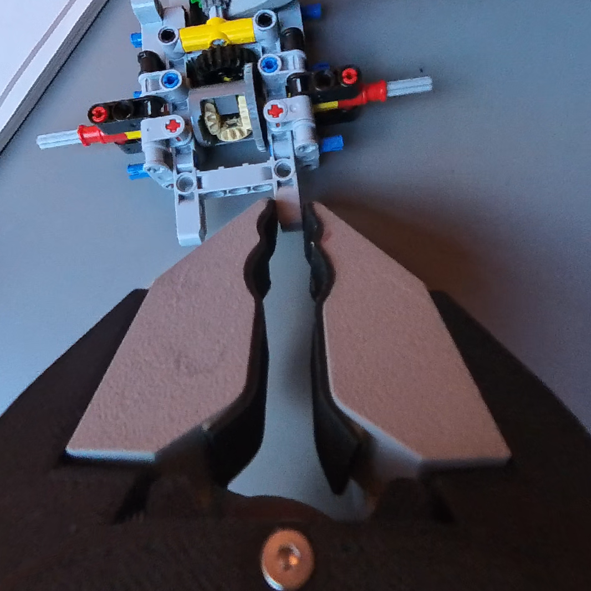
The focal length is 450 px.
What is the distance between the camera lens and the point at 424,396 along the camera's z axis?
7.5 centimetres

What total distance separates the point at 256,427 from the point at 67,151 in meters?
0.135

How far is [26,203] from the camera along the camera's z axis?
0.522ft

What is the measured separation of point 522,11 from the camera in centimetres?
15.8

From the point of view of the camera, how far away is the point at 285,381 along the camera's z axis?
150 mm

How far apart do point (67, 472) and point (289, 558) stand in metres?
0.033

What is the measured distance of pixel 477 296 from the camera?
150mm

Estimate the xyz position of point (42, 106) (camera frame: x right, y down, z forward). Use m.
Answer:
(-0.097, -0.073, 0.163)

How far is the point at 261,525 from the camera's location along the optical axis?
0.185 ft

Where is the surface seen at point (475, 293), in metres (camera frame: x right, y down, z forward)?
(0.060, -0.002, 0.150)

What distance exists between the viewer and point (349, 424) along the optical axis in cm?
7.2

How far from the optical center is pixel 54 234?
0.158m

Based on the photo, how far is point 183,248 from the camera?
0.511 ft

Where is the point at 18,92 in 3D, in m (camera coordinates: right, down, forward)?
(-0.104, -0.076, 0.158)
